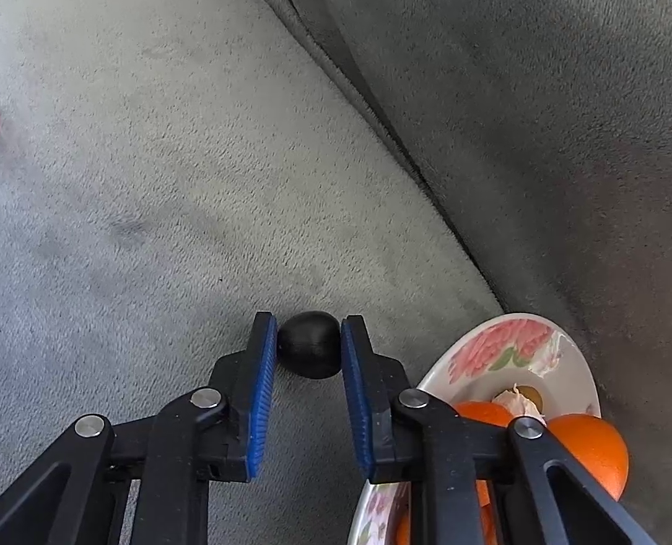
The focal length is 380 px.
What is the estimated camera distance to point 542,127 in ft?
0.370

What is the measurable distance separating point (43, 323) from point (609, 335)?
22.8cm

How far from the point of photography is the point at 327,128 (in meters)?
0.159

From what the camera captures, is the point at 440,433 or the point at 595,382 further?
the point at 595,382

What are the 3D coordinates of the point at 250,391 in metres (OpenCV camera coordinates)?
(-0.019, 0.028, 0.084)

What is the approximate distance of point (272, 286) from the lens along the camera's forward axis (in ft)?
0.424

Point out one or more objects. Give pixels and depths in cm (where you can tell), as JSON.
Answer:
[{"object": "small dark round fruit", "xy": [310, 353], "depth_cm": 11.9}, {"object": "floral plate", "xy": [505, 340]}]

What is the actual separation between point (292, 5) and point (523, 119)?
132mm

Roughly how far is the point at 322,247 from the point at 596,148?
106 mm

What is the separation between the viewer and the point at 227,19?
0.149 meters

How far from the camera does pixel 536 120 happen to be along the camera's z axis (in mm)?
113

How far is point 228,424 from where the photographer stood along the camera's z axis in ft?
0.251

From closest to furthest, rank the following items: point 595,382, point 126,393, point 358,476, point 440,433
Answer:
point 440,433 < point 126,393 < point 358,476 < point 595,382

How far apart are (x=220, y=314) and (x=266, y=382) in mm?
35

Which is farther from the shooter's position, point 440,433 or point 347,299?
point 347,299

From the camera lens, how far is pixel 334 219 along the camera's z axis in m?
0.148

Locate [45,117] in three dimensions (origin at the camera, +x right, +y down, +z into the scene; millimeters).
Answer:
(-106, -54, 101)

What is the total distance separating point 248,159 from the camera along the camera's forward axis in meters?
0.137
